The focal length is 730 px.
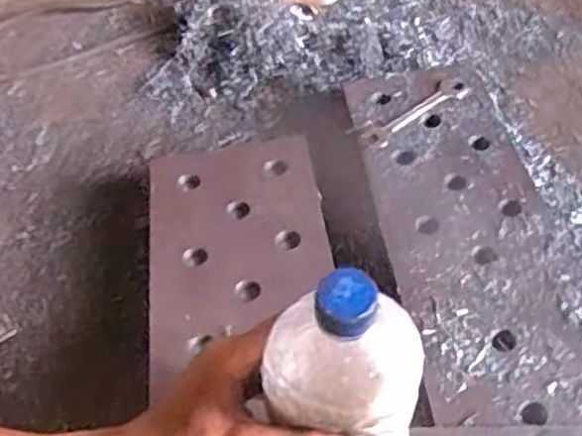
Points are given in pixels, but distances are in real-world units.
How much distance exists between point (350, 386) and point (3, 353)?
593mm

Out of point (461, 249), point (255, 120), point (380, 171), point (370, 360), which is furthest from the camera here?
point (255, 120)

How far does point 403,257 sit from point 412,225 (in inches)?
1.79

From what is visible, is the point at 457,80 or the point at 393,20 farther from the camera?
the point at 393,20

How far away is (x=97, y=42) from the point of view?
122.8 cm

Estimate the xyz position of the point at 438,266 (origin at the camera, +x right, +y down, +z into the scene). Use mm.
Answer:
(157, 51, 766)

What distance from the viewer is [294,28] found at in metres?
1.087

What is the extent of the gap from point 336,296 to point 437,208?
0.469 metres

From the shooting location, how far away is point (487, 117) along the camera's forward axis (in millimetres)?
905

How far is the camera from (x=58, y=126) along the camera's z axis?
3.619 feet

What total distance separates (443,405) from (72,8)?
936mm

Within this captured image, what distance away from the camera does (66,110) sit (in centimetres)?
114.2

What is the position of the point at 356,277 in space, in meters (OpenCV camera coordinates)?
(0.034, 0.030, 0.373)

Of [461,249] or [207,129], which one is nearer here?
[461,249]

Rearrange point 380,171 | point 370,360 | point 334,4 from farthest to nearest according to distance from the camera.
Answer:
point 334,4 → point 380,171 → point 370,360

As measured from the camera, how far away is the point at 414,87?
94.5 centimetres

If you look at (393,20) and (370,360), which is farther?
(393,20)

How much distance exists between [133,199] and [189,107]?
176mm

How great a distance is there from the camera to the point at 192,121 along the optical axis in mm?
1082

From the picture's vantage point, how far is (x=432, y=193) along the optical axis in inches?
32.77

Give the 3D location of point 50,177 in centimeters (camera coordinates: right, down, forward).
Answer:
(-31.5, -5.6, 104.7)

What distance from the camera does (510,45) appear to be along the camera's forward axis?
1.120 metres

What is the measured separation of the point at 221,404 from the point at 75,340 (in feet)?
1.545
